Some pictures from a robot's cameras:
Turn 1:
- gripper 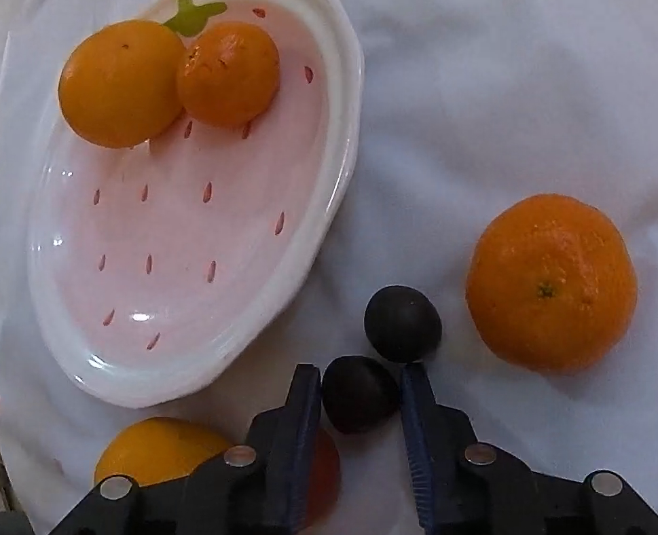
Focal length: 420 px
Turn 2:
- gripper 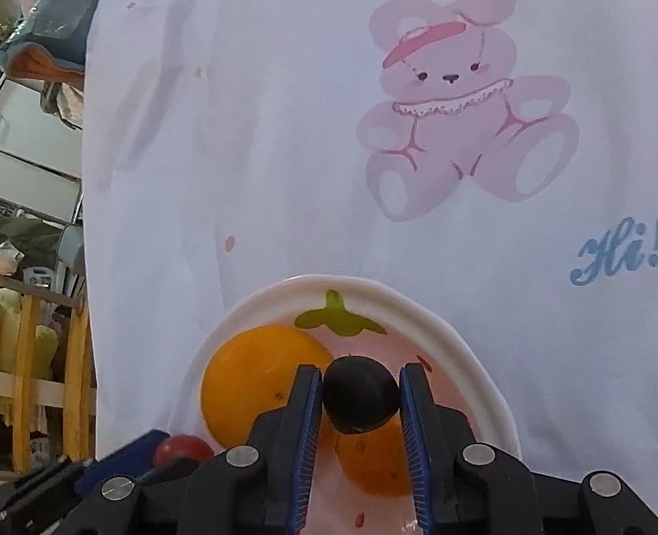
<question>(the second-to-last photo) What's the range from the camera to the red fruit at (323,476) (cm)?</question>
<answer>I'd estimate 11 centimetres.</answer>
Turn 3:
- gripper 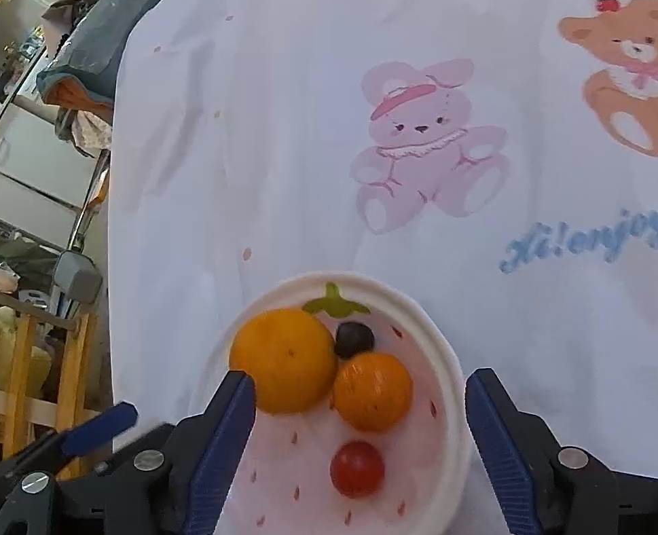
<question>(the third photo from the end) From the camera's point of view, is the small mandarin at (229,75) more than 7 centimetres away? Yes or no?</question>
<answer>yes</answer>
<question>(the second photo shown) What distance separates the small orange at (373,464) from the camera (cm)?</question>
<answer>About 14 centimetres from the camera.</answer>
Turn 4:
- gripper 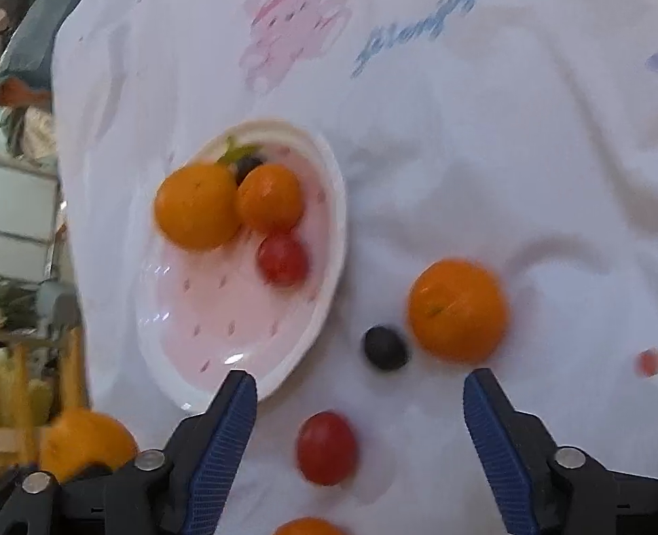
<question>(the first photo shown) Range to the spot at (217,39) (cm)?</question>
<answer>It's roughly 14 centimetres from the lens.</answer>
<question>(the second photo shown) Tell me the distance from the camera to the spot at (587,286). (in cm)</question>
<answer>The spot at (587,286) sits about 13 centimetres away.</answer>
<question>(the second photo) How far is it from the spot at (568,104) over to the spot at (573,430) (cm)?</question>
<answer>Estimated: 13 centimetres.</answer>
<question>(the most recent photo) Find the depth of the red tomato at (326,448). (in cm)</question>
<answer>About 19 centimetres from the camera.</answer>
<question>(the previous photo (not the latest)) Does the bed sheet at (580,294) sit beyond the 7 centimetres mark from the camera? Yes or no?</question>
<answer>yes</answer>
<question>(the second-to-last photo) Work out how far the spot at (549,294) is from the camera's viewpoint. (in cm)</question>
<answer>It's about 19 centimetres away.</answer>
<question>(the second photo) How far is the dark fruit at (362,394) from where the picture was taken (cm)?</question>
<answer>Somewhere near 12 centimetres.</answer>
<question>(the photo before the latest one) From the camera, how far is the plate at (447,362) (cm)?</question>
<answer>The depth is 19 centimetres.</answer>
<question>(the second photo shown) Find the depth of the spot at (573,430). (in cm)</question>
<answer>About 12 centimetres from the camera.</answer>
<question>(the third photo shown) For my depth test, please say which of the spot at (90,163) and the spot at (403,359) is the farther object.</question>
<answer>the spot at (90,163)</answer>
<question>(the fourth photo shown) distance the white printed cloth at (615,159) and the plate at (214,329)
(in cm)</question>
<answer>It comes to 26 centimetres.</answer>
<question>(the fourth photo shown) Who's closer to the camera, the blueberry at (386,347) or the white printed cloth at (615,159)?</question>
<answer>The white printed cloth is closer.</answer>
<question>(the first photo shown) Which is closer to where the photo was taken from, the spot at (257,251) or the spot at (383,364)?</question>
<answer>It's the spot at (383,364).</answer>
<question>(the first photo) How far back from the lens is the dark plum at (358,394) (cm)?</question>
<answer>Approximately 12 centimetres.</answer>
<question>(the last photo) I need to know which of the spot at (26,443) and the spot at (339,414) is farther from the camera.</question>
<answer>I think the spot at (26,443).</answer>
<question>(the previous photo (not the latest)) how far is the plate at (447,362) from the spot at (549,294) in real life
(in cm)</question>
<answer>approx 6 centimetres</answer>
